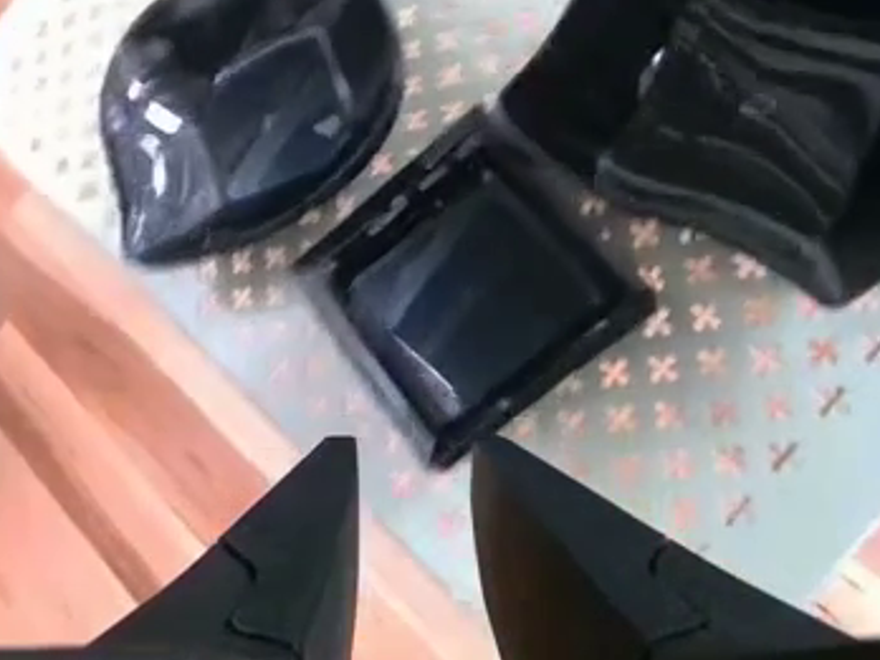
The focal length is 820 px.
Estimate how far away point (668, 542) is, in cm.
7.4
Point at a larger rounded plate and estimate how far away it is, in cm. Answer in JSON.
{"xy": [825, 49], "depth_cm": 18.8}
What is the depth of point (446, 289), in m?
0.204
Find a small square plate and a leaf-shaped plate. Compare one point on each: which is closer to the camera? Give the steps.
Small square plate: pixel (481, 289), depth ≈ 20.1 cm
Leaf-shaped plate: pixel (251, 84), depth ≈ 22.5 cm
Depths: 20.1 < 22.5
Closer to the camera: small square plate
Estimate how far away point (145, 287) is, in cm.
25.5
